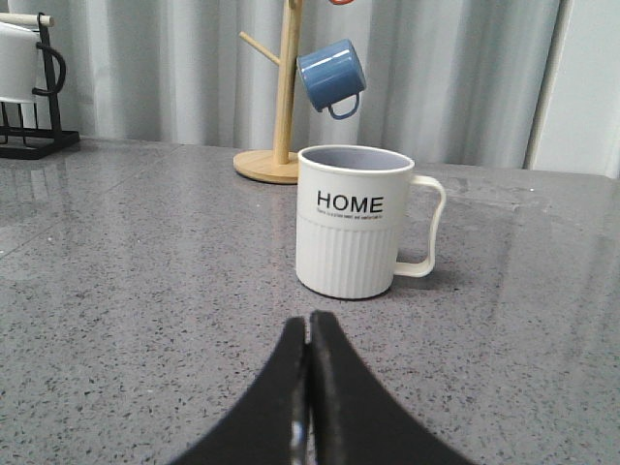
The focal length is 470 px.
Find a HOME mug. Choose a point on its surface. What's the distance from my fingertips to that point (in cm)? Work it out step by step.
Where the fingertips would meet: at (316, 351), depth ≈ 11.7 cm
HOME mug: at (352, 186), depth ≈ 29.6 cm
Forward = object depth - fingertip depth = 29.6 - 11.7 = 17.9 cm
Right of the fingertips ≈ 2.3 cm
Down from the fingertips ≈ -5.4 cm
Distance = √(forward² + right² + down²) = √(17.9² + 2.3² + (-5.4)²) = 18.8 cm
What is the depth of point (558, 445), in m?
0.220
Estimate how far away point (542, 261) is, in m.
0.422
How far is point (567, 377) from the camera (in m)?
0.268
